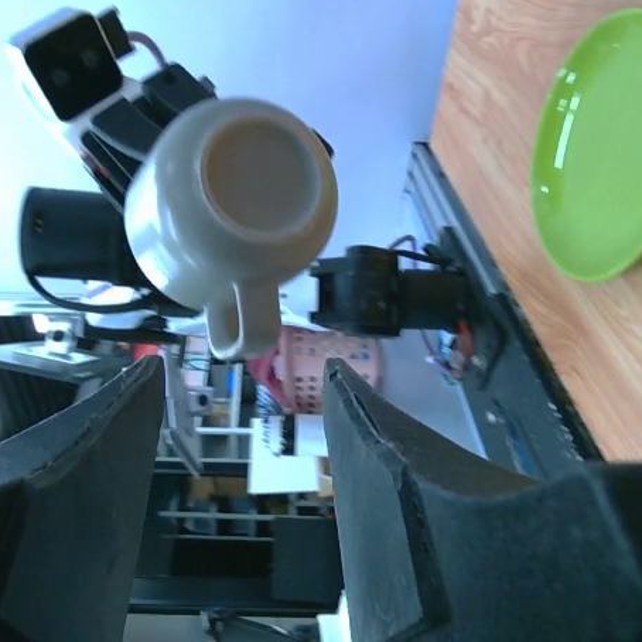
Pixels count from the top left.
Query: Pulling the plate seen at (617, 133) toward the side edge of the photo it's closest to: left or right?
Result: Right
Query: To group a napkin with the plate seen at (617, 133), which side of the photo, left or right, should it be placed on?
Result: Right
